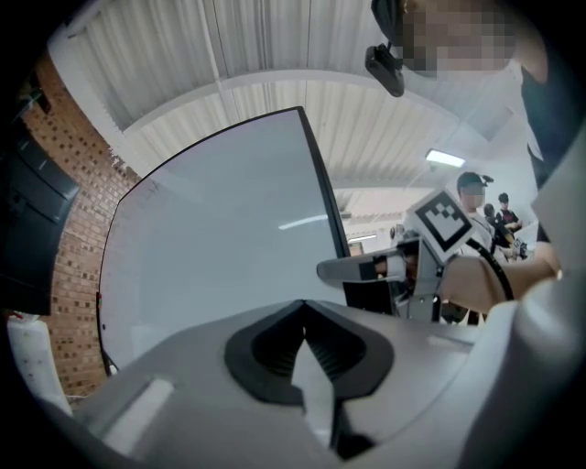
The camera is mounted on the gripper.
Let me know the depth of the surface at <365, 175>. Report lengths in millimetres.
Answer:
2199mm.
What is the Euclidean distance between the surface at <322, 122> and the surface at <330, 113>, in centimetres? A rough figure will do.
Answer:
14cm.
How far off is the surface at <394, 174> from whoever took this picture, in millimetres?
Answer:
2191mm.
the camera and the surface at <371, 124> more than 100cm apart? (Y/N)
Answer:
Y.
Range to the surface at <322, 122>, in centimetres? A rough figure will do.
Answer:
130cm.
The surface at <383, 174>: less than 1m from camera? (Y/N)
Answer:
N.
